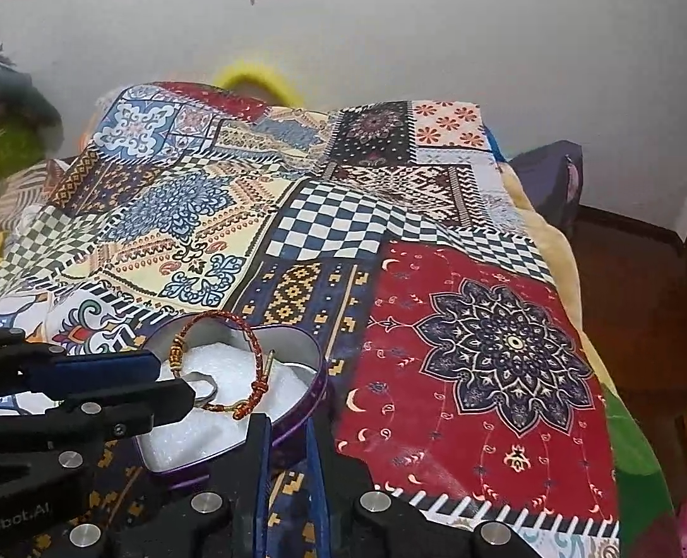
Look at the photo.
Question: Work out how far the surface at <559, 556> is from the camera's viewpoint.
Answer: about 118 mm

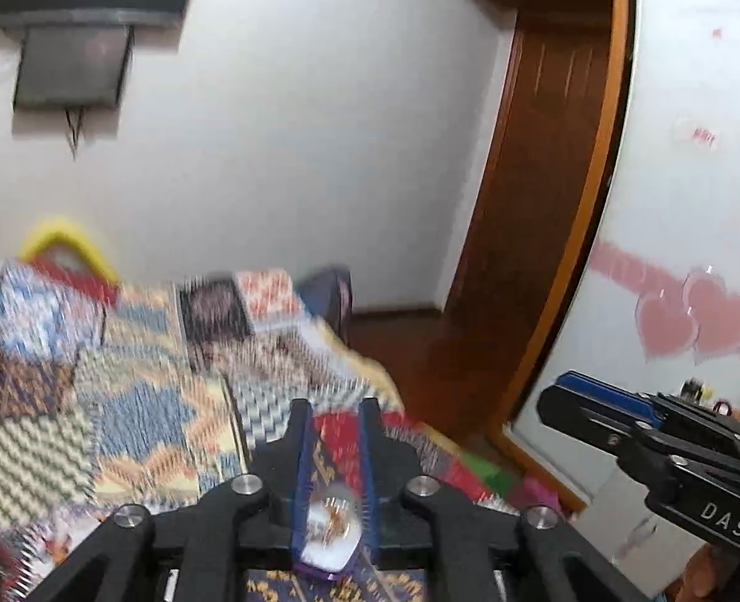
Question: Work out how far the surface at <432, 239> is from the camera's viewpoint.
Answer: about 2212 mm

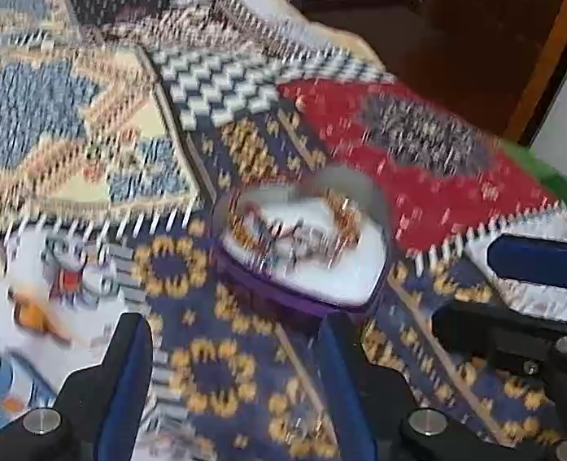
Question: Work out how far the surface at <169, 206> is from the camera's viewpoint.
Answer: about 303 mm

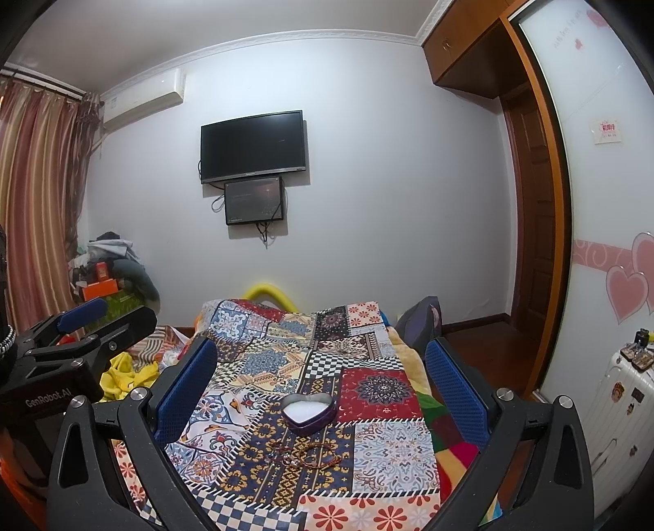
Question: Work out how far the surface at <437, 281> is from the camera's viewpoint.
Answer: about 1763 mm

